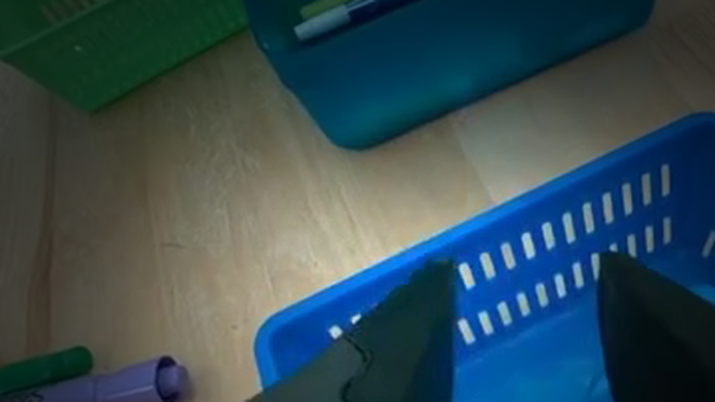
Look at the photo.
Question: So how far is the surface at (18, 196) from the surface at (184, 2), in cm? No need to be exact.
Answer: roughly 12 cm

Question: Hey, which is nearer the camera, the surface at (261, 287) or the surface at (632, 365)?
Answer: the surface at (632, 365)

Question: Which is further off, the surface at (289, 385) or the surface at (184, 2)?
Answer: the surface at (184, 2)

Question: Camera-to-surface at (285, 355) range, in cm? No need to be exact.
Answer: roughly 19 cm

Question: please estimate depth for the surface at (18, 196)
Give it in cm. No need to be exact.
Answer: roughly 34 cm

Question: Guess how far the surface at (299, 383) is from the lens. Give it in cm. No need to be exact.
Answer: roughly 7 cm

